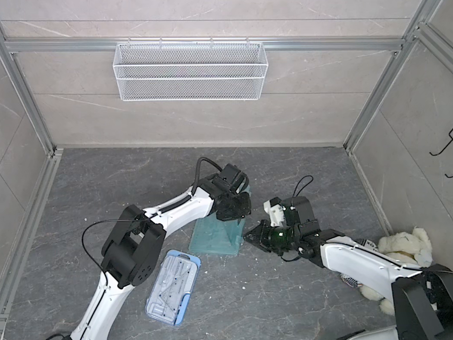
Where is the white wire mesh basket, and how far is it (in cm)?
(213, 76), 90.2 cm
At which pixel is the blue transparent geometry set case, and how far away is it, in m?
(167, 300), 0.843 m
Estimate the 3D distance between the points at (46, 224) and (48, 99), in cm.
43.6
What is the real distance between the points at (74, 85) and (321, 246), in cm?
89.5
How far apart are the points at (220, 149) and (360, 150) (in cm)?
56.5
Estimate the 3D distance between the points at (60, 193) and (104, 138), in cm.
28.7
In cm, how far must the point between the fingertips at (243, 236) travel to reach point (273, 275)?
14.4
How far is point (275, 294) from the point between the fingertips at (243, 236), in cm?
17.8
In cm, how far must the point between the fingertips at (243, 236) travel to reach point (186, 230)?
19.0
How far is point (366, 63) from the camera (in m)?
1.004
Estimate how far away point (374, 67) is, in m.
1.018
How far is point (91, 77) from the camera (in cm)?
103.7
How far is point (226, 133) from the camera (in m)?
1.226
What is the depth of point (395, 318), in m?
0.470
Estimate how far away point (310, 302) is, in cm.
85.7
